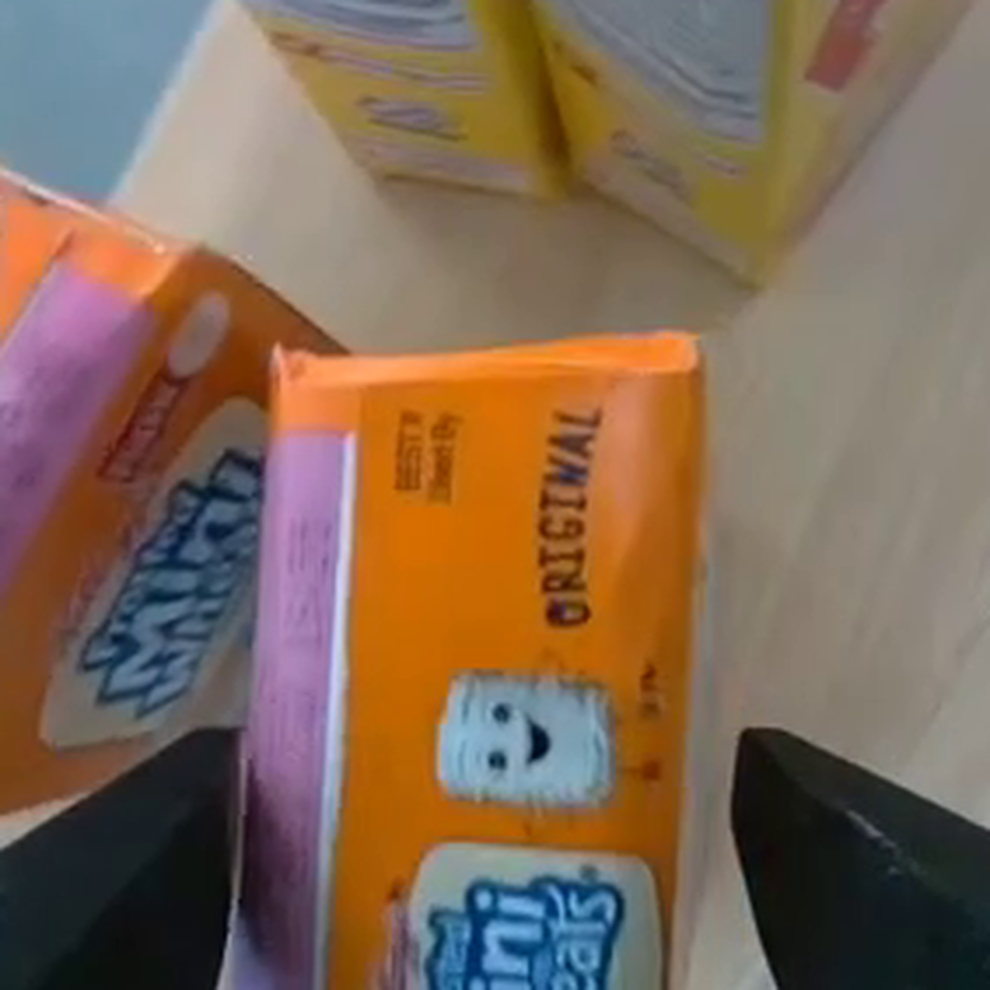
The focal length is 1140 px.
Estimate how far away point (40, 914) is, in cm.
6.9
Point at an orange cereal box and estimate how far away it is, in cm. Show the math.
Location: (481, 547)
Opposite edges: (247, 745), (683, 771)
Size in pixels = √((683 − 247)² + (771 − 745)²) = 437 px
Actual size ≈ 3.7 cm
Distance from the camera = focal length × actual size / size in pixels = 1140 × 3.7 / 437 = 9.7 cm
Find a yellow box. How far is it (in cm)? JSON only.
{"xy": [397, 22], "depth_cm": 15.6}
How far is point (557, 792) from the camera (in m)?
0.09
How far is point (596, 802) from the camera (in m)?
0.09
